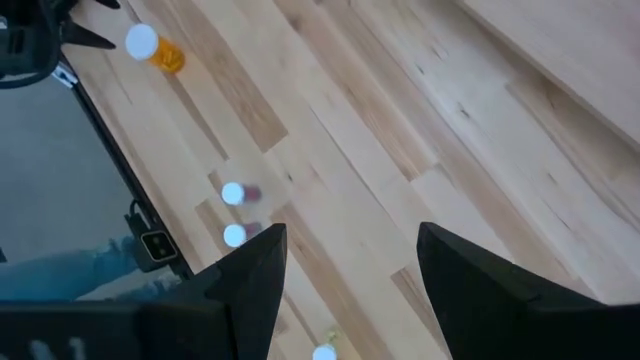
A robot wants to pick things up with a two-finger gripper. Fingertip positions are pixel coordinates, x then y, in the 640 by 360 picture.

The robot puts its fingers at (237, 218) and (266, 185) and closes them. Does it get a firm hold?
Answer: No

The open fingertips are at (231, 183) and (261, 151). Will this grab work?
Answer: No

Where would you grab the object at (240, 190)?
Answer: [[238, 176], [241, 212]]

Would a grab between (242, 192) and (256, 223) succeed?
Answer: No

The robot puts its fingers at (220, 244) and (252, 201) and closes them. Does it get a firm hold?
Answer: No

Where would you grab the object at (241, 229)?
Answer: [[237, 216], [252, 244]]

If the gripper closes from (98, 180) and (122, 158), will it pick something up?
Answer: Yes

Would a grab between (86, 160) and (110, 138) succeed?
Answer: No

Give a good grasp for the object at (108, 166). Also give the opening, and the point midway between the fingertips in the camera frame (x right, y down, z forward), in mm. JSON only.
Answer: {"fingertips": [[99, 178], [120, 161]], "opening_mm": 48, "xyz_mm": [-330, -18, 500]}

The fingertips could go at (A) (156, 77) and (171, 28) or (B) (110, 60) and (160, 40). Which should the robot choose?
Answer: A

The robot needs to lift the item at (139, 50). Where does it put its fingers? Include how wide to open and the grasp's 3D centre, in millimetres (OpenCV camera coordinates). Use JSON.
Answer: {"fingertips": [[146, 71], [168, 30]], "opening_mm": 65, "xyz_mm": [-230, -181, 447]}

